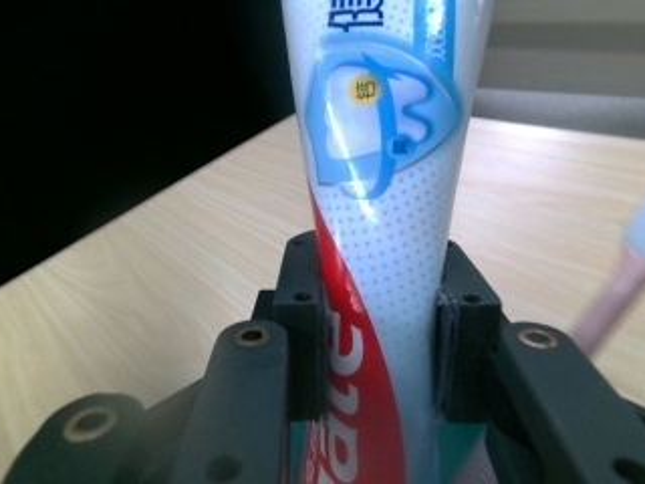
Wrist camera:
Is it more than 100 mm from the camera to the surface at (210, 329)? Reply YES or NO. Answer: YES.
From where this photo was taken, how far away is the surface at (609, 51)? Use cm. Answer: 110.6 cm.
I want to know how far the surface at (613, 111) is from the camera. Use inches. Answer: 46.4 in.
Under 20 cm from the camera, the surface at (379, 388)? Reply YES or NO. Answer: YES.
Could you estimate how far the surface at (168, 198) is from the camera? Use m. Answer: 0.459 m.
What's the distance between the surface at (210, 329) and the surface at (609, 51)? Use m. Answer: 1.276 m.
